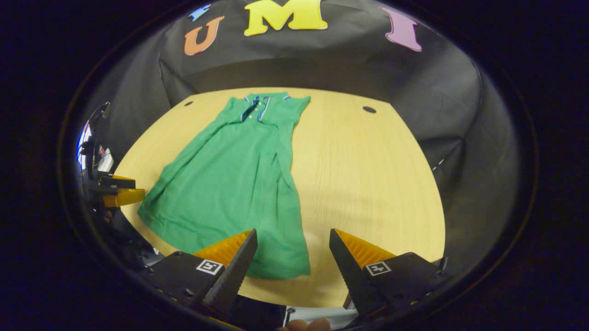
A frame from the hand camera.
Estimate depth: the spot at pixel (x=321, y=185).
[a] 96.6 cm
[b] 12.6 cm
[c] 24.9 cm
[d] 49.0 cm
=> c
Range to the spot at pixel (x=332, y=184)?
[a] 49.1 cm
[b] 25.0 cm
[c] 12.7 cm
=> b
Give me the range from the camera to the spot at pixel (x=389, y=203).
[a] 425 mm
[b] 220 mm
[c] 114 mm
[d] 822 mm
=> b
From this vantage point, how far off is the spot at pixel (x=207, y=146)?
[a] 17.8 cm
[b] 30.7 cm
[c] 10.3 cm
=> b
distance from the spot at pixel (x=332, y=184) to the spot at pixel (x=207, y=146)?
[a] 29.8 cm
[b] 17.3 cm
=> a
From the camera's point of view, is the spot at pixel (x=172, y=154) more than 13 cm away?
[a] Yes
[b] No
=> a
